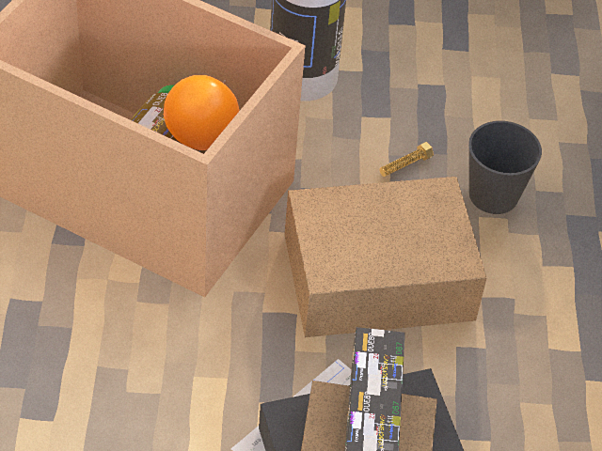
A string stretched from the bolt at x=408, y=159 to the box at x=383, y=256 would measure 21 centimetres.
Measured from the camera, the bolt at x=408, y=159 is 180 centimetres away.
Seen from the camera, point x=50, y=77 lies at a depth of 177 centimetres.
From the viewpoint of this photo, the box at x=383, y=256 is 163 centimetres away.
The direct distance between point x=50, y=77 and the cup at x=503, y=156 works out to 54 centimetres.
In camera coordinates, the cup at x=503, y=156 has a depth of 179 centimetres.
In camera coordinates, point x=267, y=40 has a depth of 163 centimetres.
